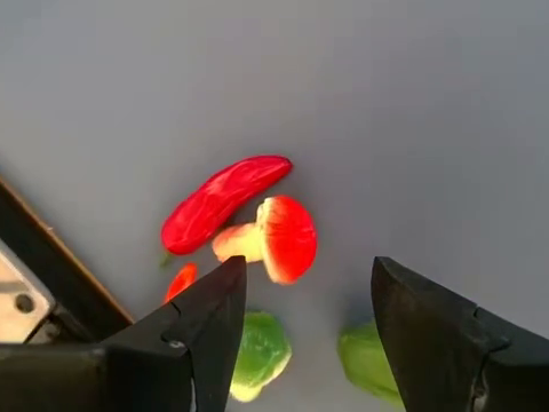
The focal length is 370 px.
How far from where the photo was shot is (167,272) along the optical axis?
165 mm

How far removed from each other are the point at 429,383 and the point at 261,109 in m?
0.096

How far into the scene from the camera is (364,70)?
0.117 metres

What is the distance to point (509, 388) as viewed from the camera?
0.055 m

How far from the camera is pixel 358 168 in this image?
0.419 ft

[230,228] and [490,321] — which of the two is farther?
[230,228]

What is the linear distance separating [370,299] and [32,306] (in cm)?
14.8

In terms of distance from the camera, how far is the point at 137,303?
17.7 centimetres

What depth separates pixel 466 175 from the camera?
119 millimetres

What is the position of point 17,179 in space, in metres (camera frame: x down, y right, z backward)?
(-0.013, -0.123, -0.173)

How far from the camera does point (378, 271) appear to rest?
102 millimetres

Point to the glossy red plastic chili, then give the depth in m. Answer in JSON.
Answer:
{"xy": [223, 203], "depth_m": 0.135}

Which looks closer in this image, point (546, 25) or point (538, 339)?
point (538, 339)

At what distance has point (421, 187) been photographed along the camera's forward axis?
12.4 centimetres

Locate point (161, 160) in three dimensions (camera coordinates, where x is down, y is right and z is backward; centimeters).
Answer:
(-1.8, -4.5, -14.8)

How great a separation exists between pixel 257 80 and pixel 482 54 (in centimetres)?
6.8

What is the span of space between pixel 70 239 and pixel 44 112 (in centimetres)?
6.0

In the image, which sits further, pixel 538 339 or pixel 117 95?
pixel 117 95
